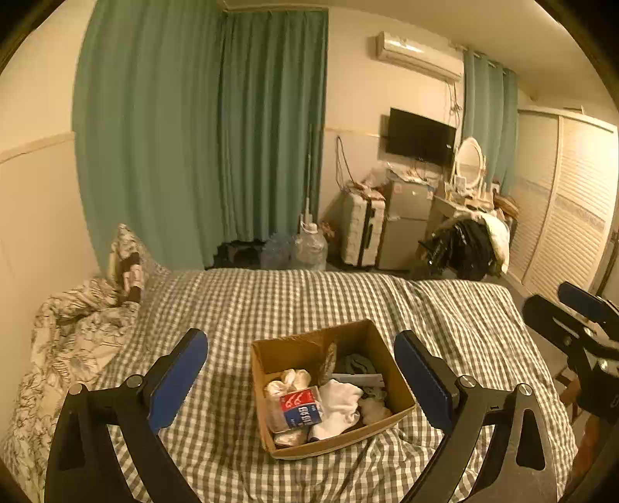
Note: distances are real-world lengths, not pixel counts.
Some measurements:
Please compute the straight-line distance between point <185, 120> and point <135, 196>. No need to be exact. Use a full sentence.
Answer:
A string stretched from point <185, 120> to point <135, 196> would measure 67cm.
Who is nearer to the camera, point <175, 224> or point <312, 172>? Use a full sentence.
Answer:
Between point <175, 224> and point <312, 172>, the lens is nearest to point <175, 224>.
checking depth order, point <185, 120> or point <135, 196> nearer the camera? Use a full sentence.
Answer:
When point <185, 120> and point <135, 196> are compared by distance to the camera, the closer is point <135, 196>.
